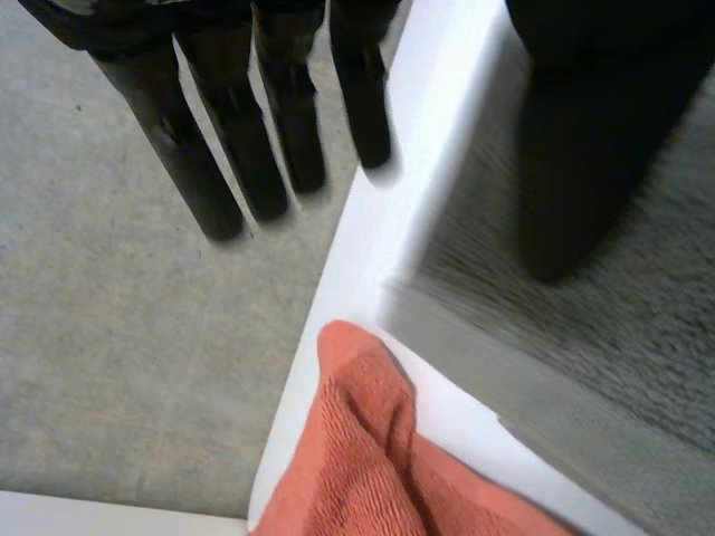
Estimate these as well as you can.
**Find the depth of pixel <20, 259>. Tell me briefly.**
It's about 47.5 cm away.

**Quick one: depth of pixel <11, 286>? Tell me briefly.**
It's roughly 47.5 cm from the lens.

**Let me know the depth of pixel <28, 40>. Tell me briefly.**
Pixel <28, 40> sits about 45.6 cm away.

**Please compare pixel <342, 238> and pixel <404, 163> and say which is nearer to the camera. Tell me briefly.**
Going with pixel <404, 163>.

**how far is pixel <11, 286> from pixel <28, 40> in real life
Tell me briefly.**
~26.1 cm

